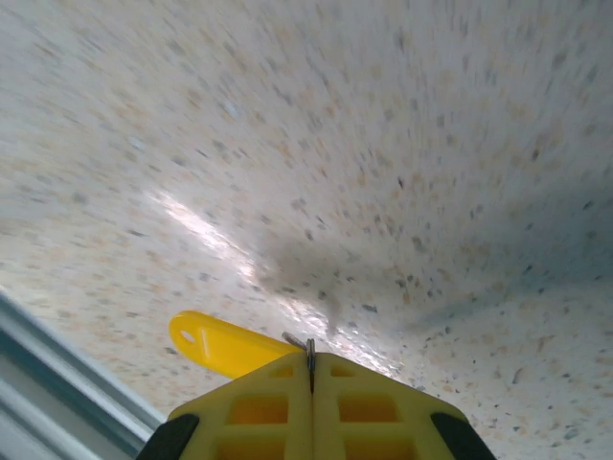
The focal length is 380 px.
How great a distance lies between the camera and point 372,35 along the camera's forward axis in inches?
4.63

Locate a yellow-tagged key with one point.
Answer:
[215,343]

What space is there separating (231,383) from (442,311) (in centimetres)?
8.1

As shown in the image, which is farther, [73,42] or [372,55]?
[73,42]

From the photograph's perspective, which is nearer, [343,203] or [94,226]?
[343,203]

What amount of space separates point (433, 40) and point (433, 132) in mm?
28

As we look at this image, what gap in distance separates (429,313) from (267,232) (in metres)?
0.06

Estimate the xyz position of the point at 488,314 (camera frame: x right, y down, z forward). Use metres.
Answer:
(0.060, 0.027, 0.125)

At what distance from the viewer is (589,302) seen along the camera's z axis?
0.384 ft

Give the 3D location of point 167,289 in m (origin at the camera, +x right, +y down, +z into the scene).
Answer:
(-0.057, 0.023, 0.151)

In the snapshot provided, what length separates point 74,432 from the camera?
182mm

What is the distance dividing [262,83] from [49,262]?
0.12m

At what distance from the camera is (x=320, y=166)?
129mm

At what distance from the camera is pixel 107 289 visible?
15.8 cm

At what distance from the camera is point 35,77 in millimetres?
147

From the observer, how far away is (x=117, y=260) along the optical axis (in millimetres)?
154

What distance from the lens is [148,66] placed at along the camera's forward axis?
0.14 meters
